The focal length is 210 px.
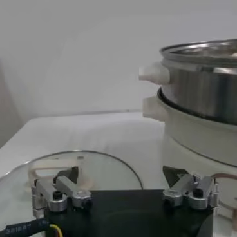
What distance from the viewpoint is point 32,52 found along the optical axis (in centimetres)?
64.1

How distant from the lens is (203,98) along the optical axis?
9.98 inches

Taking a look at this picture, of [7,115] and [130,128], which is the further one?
[7,115]

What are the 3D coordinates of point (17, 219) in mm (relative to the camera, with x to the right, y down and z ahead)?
(-153, 154, 312)

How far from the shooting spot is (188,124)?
0.937 feet

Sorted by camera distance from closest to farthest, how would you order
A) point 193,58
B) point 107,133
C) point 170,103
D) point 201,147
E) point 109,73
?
point 193,58 → point 201,147 → point 170,103 → point 107,133 → point 109,73

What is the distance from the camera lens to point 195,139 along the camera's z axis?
0.938 feet

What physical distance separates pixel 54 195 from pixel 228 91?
0.656 feet

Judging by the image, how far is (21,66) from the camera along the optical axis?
656 mm

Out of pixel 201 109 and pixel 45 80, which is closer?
pixel 201 109

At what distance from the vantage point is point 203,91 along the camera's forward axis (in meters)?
0.251

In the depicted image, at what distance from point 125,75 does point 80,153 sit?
0.306 metres

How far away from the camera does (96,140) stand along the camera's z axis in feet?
1.759

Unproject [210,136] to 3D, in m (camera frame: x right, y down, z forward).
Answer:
(0.113, 0.023, 0.265)

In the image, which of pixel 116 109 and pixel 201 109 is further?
pixel 116 109

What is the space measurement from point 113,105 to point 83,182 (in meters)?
0.396

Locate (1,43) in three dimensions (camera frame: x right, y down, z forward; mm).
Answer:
(-358, -229, 631)

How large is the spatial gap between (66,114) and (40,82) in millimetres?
134

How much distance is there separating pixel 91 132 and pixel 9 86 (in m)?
0.334

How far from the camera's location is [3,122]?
2.389 feet

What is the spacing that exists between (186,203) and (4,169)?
0.408 metres

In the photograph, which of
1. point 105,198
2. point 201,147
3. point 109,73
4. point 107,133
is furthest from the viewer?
point 109,73

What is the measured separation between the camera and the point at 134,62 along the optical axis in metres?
0.652
